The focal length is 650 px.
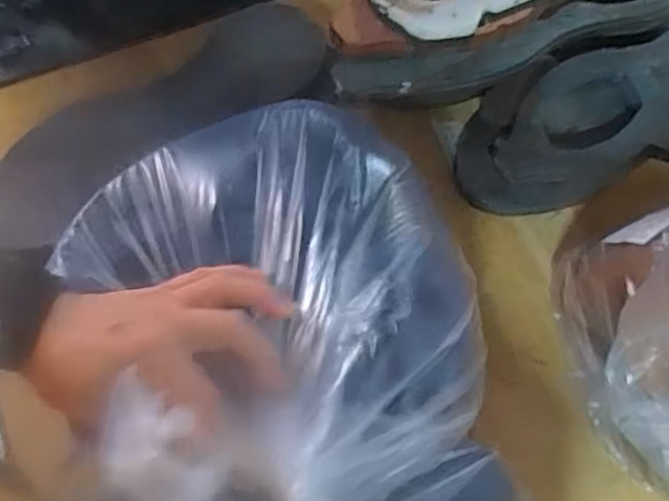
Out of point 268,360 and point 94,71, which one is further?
point 94,71

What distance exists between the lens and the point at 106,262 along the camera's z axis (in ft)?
1.28

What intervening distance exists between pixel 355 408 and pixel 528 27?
0.34 metres

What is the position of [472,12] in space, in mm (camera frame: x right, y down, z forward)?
(95, -165, 436)

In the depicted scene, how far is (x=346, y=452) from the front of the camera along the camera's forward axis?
0.33 meters

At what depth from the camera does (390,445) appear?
33.9 centimetres

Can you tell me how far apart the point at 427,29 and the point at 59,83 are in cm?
34.1

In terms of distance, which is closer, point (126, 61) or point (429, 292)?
point (429, 292)

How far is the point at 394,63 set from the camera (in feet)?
1.60

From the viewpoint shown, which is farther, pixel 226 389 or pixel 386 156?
pixel 386 156

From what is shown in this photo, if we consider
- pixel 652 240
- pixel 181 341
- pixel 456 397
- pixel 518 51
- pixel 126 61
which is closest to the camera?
pixel 181 341

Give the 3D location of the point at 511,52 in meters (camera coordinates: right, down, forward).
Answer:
(0.143, -0.161, 0.512)

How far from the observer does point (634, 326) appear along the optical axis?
357 millimetres

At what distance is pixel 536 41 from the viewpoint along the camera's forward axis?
517mm

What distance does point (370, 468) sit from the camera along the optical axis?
332 millimetres

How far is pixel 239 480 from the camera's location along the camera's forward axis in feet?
1.05

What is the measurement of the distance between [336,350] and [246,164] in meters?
0.14

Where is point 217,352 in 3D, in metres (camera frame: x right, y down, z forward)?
(-0.060, 0.052, 0.334)

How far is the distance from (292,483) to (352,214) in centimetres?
15.7

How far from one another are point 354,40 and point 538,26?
16.4 cm

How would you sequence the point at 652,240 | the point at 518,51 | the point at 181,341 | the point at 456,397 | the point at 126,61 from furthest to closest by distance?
1. the point at 126,61
2. the point at 518,51
3. the point at 652,240
4. the point at 456,397
5. the point at 181,341

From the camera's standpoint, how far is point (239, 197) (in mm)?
414

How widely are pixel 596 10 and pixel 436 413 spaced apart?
37.2cm
